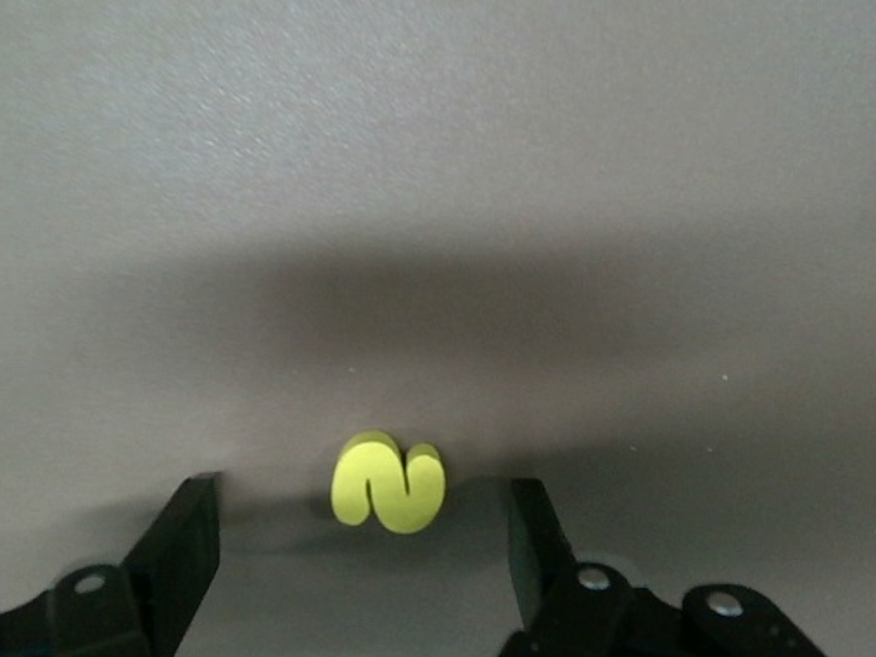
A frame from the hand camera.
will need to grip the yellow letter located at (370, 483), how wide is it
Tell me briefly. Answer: The real width of the yellow letter located at (370, 483) is roughly 0.018m.
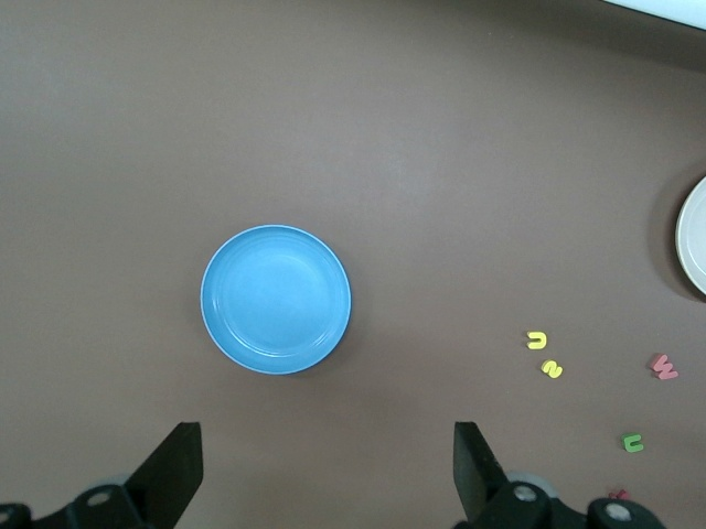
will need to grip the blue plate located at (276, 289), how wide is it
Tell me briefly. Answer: The real width of the blue plate located at (276, 289) is roughly 0.198m.
